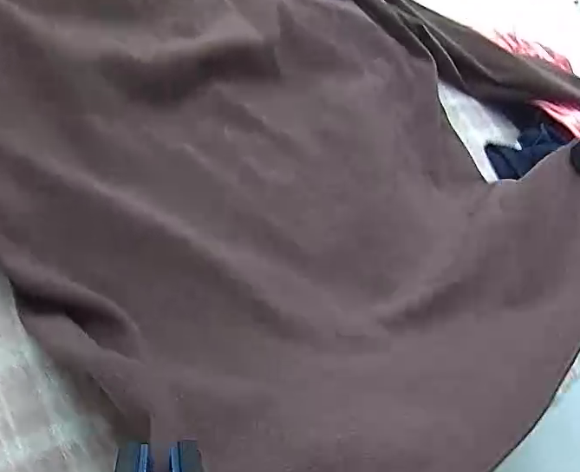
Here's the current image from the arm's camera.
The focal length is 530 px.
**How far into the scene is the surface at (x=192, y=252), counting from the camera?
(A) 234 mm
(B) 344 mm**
(A) 234 mm

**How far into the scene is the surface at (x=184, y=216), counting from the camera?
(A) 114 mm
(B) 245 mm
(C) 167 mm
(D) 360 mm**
(B) 245 mm

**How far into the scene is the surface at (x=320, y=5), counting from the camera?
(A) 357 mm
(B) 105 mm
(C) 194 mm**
(A) 357 mm

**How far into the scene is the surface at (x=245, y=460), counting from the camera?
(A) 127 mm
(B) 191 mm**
(B) 191 mm

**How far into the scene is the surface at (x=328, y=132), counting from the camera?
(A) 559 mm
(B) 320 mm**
(B) 320 mm

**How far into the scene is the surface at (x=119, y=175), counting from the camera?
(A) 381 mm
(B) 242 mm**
(B) 242 mm

